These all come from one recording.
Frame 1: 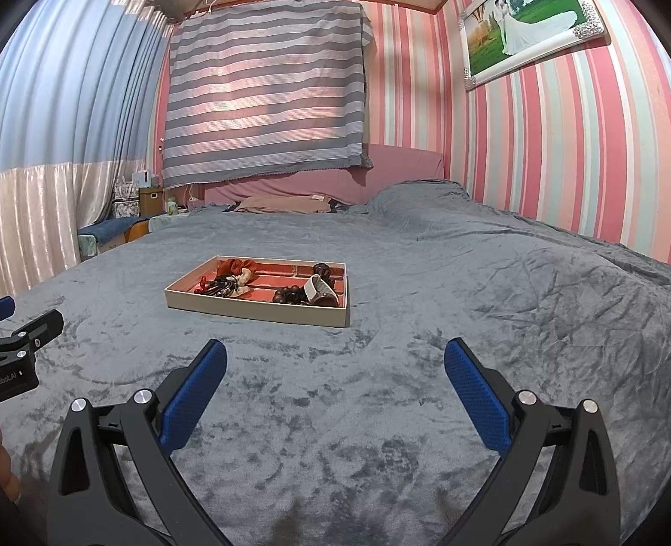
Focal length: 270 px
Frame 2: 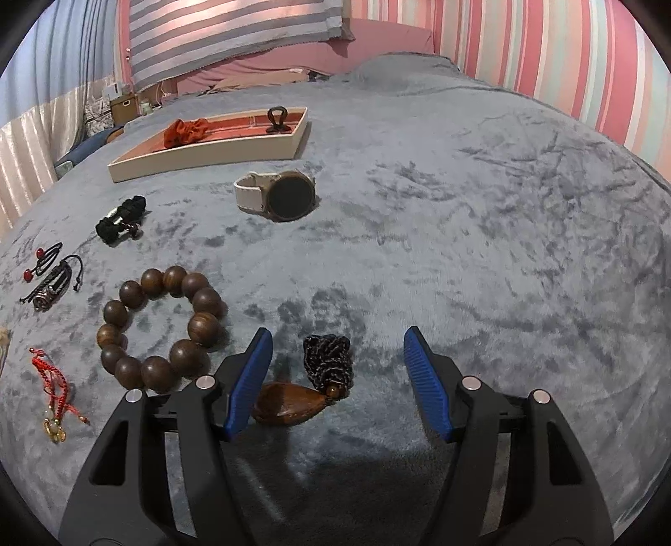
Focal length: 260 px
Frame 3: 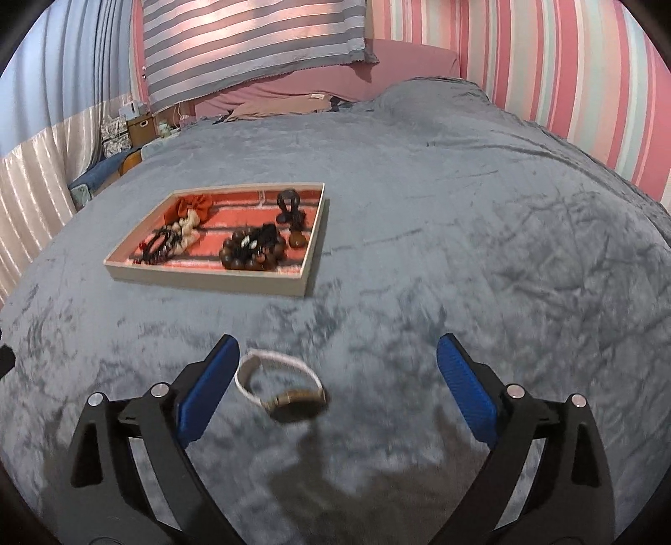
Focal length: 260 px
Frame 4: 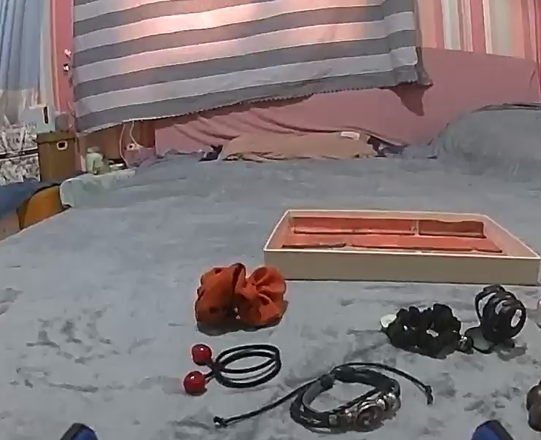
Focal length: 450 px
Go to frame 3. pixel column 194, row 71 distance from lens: 127.8 centimeters.
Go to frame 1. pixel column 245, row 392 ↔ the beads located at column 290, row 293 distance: 25.6 centimeters.
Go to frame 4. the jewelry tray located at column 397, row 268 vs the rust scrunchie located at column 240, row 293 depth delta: 10.6 centimeters.
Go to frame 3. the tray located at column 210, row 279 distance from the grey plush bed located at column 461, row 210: 38.4 centimeters.
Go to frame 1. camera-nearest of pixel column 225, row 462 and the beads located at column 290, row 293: Pixel column 225, row 462.
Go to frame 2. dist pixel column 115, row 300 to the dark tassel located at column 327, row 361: 14.8 centimeters.
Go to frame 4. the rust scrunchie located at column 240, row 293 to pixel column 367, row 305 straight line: 12.9 centimeters.
